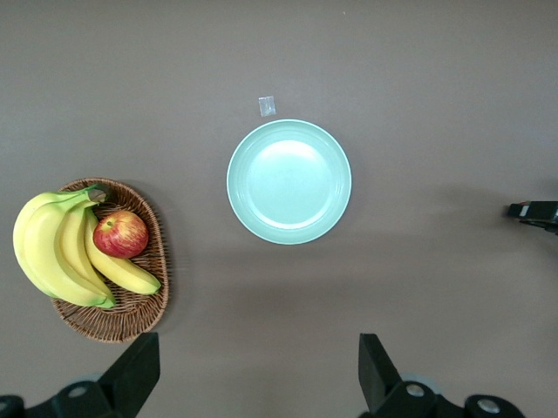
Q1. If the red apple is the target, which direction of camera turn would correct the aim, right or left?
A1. left

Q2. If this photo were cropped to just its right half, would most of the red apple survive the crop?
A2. no

